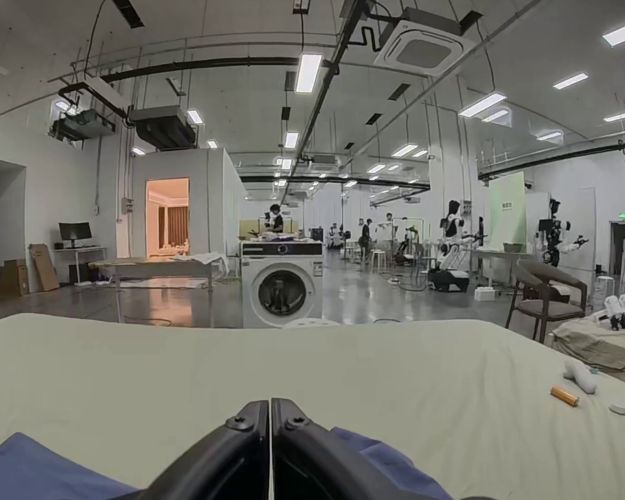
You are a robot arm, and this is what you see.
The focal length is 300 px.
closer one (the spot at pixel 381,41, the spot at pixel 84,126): spot at pixel 381,41
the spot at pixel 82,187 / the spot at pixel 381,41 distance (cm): 656
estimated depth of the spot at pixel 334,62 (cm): 410
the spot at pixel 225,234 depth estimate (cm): 696
